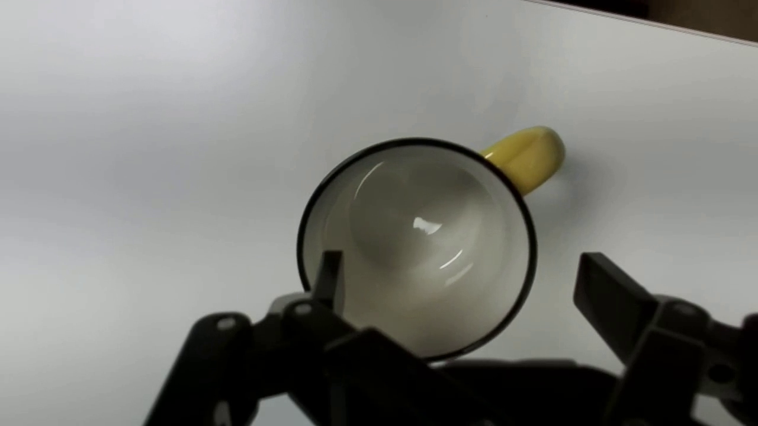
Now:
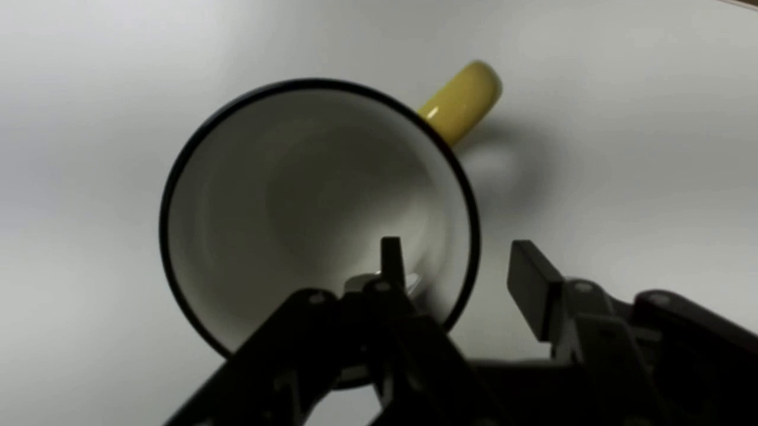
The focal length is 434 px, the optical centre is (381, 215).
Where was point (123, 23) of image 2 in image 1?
[218, 90]
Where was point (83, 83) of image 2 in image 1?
[188, 140]
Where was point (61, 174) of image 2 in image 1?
[175, 214]
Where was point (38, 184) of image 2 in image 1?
[156, 223]
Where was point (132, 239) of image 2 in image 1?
[234, 263]
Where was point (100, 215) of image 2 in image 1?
[207, 245]
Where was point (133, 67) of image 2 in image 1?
[228, 124]
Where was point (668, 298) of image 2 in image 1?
on the gripper
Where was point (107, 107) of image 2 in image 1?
[209, 159]
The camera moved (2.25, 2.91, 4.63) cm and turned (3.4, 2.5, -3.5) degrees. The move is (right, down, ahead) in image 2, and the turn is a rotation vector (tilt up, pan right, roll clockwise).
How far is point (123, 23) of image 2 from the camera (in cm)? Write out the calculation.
Same point in image 1: (218, 90)
Lens distortion: small
Without the rotation = (218, 90) rotated by (-3.4, -2.5, 3.5) degrees = (206, 105)
Parallax in x = 206 - 123 = 83 px
Pixels from centre = 206 - 381 = -175 px
Depth = (focal length · move right - pixels from centre · move ahead) / parallax = (434 · 2.25 - (-175) · 4.63) / 83 = (976.5 - (-810.25)) / 83 = 1786.75 / 83 = 21.5 cm
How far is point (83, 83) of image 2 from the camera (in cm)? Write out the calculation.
Same point in image 1: (188, 140)
Lens distortion: small
Without the rotation = (188, 140) rotated by (-3.4, -2.5, 3.5) degrees = (171, 153)
Parallax in x = 171 - 83 = 88 px
Pixels from centre = 171 - 381 = -210 px
Depth = (focal length · move right - pixels from centre · move ahead) / parallax = (434 · 2.25 - (-210) · 4.63) / 88 = (976.5 - (-972.3)) / 88 = 1948.8 / 88 = 22.1 cm
